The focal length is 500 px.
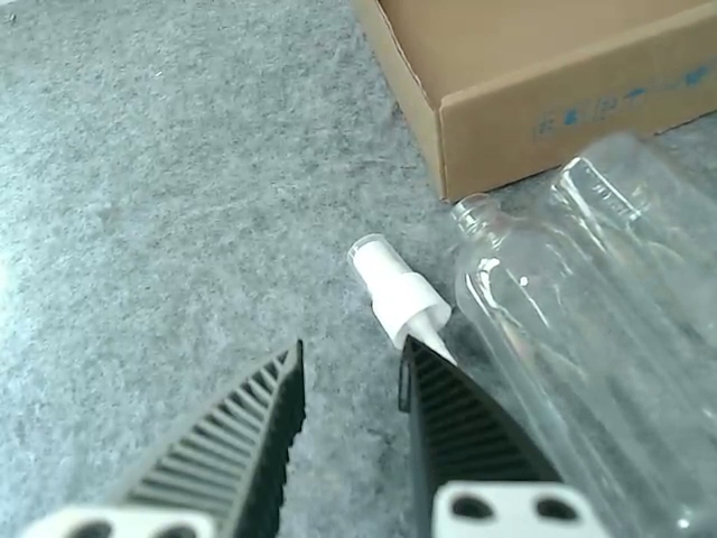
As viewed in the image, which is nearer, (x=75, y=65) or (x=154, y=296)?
(x=154, y=296)

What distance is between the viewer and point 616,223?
16.6 centimetres

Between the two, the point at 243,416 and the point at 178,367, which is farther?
the point at 178,367

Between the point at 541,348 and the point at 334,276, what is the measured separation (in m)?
0.086

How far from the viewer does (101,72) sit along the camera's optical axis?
1.081ft

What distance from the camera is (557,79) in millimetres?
156

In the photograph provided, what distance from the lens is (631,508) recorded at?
139 mm

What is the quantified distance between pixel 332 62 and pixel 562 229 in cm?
16.1

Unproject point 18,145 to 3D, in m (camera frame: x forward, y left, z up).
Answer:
(0.317, 0.213, 0.080)

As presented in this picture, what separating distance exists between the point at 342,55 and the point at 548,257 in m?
0.167

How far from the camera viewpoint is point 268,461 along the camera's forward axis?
0.092 m

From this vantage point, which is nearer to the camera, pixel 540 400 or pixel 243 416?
pixel 243 416

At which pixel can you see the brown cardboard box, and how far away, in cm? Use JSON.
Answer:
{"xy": [538, 101], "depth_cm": 16.3}

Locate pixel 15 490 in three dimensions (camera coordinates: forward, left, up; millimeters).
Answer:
(207, 141, -90)

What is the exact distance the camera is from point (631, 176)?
0.562 feet

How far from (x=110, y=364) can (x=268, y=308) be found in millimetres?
75

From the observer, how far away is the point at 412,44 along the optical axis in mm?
260

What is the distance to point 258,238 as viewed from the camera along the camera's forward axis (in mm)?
230
